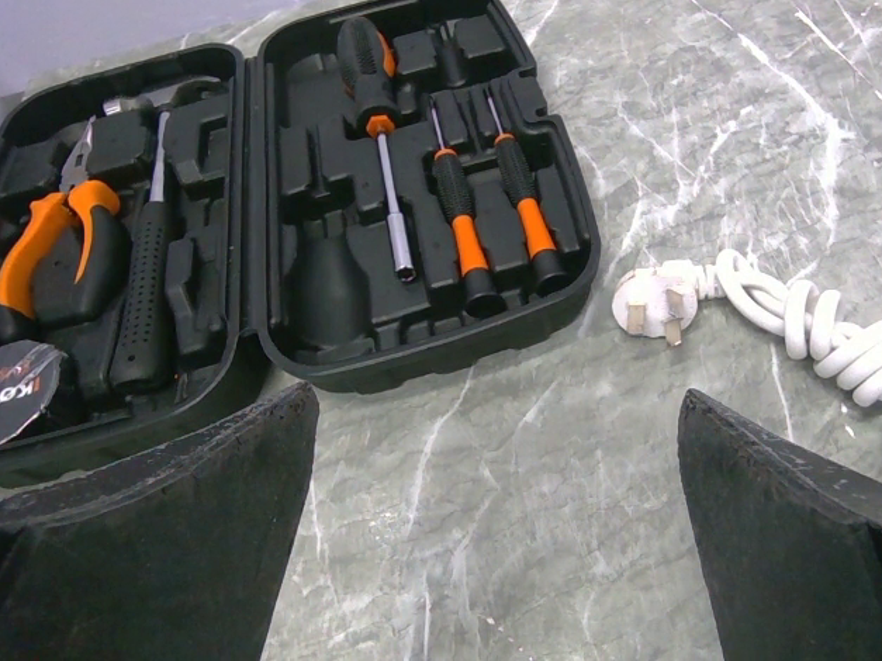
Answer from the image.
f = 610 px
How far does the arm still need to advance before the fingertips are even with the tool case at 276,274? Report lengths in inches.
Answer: 4in from the fingertips.
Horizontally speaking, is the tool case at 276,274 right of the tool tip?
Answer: no
